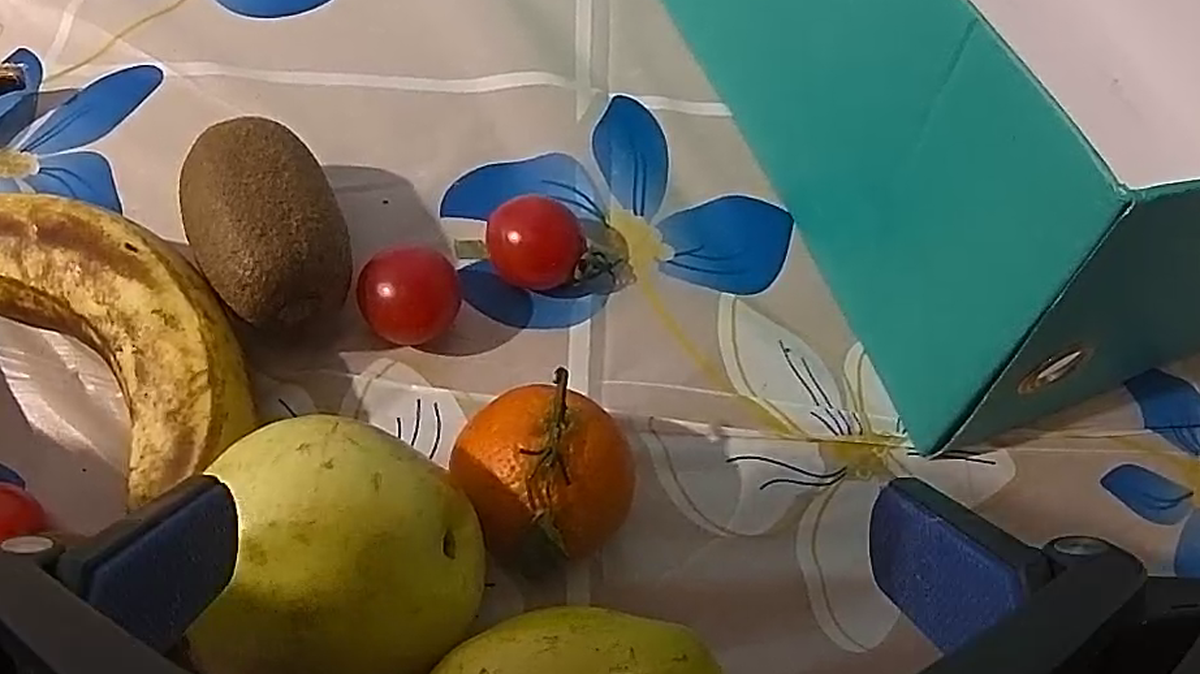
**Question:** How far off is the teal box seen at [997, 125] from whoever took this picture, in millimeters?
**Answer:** Depth: 194 millimeters.

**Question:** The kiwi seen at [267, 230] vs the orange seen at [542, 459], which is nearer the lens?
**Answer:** Closer: the orange

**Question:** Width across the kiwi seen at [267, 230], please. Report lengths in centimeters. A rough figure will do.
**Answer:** Best guess: 4 centimeters.

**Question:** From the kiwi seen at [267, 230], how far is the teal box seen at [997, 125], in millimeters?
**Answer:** That's roughly 175 millimeters.

